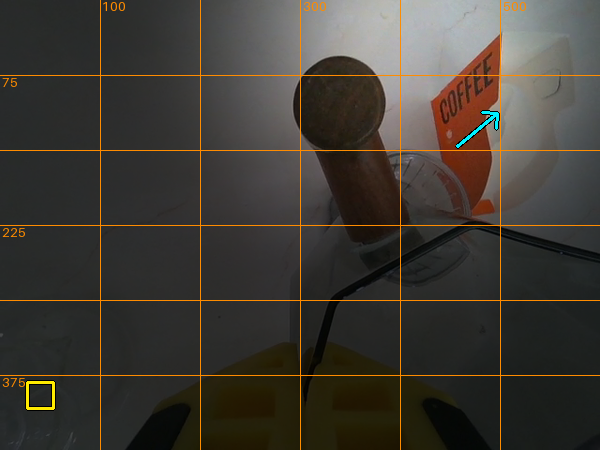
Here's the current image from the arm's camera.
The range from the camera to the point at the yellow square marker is twenty-nine centimetres.
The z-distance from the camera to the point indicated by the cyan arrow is twenty-nine centimetres.
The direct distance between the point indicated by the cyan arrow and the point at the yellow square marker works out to forty-three centimetres.
